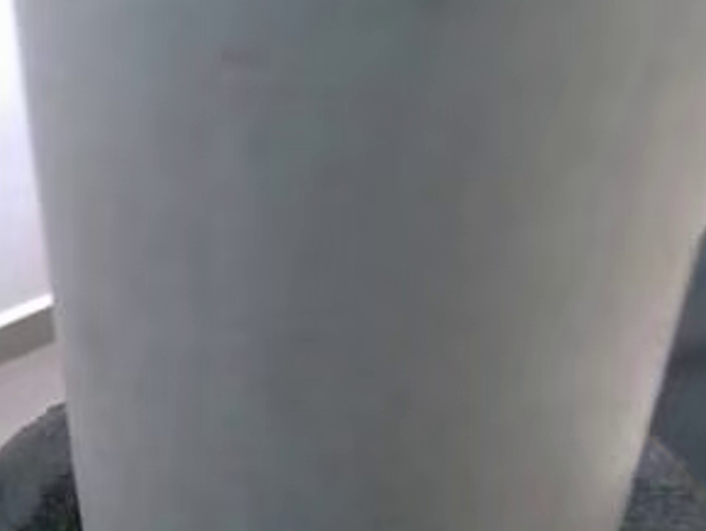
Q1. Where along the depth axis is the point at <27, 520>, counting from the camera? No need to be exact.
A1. 7cm.

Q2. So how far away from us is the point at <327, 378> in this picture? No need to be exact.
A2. Maybe 5cm.

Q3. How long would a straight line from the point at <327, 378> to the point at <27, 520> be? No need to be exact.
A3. About 3cm.

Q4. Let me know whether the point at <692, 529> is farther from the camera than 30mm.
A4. yes

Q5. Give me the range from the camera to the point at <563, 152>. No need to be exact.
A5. That's 5cm.

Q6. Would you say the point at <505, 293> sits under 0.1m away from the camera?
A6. yes

